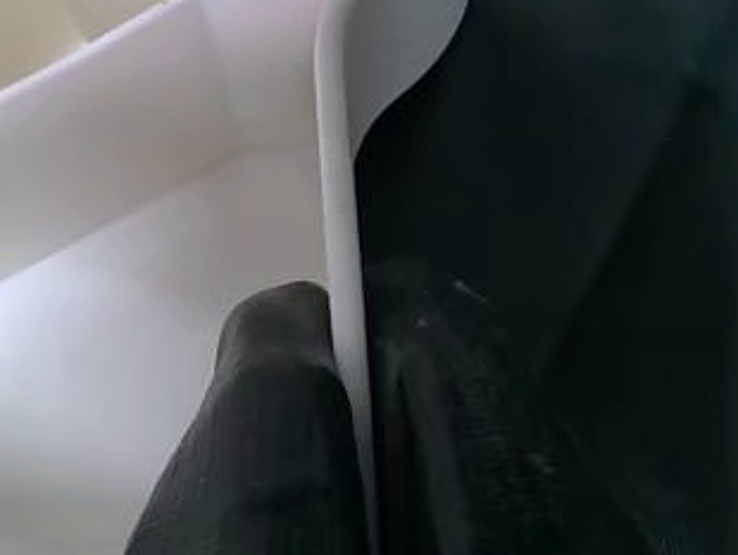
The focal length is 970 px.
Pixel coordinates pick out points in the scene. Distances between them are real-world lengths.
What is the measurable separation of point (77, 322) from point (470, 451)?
8.5cm

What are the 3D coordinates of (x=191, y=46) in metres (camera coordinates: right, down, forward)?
(-0.021, -0.028, 0.115)

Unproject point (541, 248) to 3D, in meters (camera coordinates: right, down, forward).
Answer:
(0.022, -0.004, 0.128)

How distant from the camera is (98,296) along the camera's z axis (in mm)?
136

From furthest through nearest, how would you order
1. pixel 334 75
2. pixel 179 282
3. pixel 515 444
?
pixel 179 282 → pixel 334 75 → pixel 515 444

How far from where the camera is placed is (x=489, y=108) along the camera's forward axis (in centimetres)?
13.7

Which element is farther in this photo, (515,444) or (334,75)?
(334,75)

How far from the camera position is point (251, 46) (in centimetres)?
11.7

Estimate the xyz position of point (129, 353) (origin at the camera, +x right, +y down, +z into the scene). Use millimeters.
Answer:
(-33, 10, 132)

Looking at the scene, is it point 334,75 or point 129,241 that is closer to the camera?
point 334,75

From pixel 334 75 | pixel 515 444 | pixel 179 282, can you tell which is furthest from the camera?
pixel 179 282

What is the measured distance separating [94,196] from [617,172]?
71 mm

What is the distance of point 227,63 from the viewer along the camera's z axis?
119mm

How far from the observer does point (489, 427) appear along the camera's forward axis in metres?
0.066

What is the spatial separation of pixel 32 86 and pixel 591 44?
7.7 cm

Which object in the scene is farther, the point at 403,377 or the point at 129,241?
the point at 129,241

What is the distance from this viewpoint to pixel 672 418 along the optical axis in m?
0.118

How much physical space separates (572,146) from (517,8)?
0.081 ft

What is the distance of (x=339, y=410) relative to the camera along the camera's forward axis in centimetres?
7.1

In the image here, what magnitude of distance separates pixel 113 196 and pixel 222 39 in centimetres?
3.2

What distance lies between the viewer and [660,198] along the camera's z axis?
0.130m

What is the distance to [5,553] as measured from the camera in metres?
0.124

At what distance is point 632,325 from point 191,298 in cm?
5.7
